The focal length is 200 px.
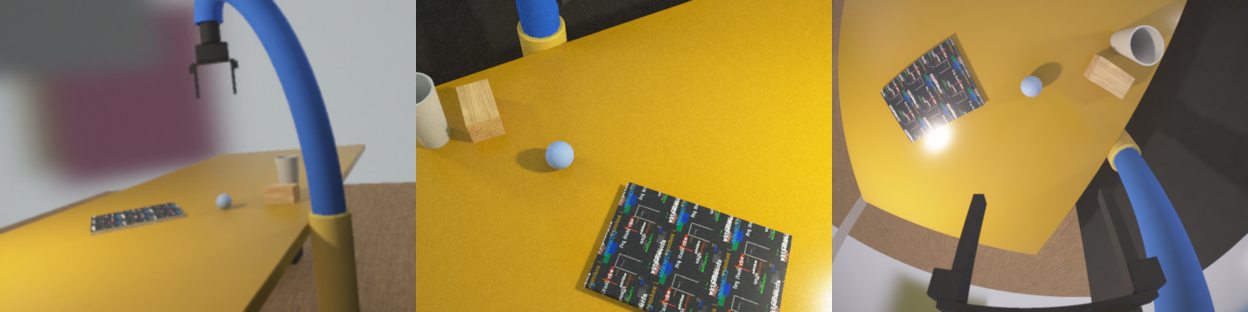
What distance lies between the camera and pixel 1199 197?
413mm

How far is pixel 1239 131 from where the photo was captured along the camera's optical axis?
31.6 cm

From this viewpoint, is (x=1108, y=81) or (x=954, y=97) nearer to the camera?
(x=1108, y=81)

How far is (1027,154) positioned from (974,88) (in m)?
0.208

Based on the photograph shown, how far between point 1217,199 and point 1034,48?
57.0 centimetres

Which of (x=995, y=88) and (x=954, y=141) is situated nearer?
(x=995, y=88)

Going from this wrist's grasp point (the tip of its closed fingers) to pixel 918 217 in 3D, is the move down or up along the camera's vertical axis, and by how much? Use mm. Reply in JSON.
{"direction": "down", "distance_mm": 211}

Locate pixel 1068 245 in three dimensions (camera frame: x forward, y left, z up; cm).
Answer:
(241.4, -37.7, -119.1)

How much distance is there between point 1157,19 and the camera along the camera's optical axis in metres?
0.299

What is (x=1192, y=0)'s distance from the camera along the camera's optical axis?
473mm

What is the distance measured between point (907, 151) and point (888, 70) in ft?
0.775

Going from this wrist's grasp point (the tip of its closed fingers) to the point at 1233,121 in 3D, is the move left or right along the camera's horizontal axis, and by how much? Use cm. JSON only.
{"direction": "right", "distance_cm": 51.9}

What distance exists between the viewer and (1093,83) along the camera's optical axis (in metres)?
0.391

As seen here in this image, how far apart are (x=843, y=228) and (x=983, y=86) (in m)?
2.539

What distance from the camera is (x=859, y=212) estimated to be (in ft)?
5.463

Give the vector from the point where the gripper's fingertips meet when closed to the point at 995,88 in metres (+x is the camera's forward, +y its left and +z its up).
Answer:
(0.248, 0.097, 0.176)

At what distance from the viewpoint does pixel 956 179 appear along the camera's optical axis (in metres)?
0.538

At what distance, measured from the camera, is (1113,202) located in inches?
5.09

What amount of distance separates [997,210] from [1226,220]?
2.188 ft

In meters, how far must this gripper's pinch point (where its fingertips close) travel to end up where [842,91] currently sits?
0.674

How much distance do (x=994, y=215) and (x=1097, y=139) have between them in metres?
0.412

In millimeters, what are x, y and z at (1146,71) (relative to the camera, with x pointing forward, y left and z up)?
(370, -240, 190)

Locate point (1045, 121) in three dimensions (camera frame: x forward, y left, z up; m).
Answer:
(0.442, -0.013, 0.079)

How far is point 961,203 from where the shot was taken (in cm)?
59.6

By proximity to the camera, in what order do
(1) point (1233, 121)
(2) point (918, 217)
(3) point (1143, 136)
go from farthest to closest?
(3) point (1143, 136)
(2) point (918, 217)
(1) point (1233, 121)

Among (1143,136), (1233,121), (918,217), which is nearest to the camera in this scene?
(1233,121)
